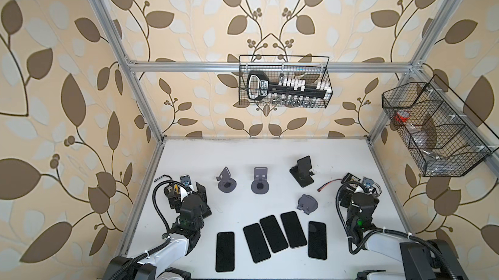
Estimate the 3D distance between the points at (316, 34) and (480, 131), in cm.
62.0
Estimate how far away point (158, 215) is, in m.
0.715
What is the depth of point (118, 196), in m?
0.920
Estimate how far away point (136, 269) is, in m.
0.464
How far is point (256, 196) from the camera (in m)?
0.999
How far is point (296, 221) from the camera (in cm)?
91.8
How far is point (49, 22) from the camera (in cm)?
60.8
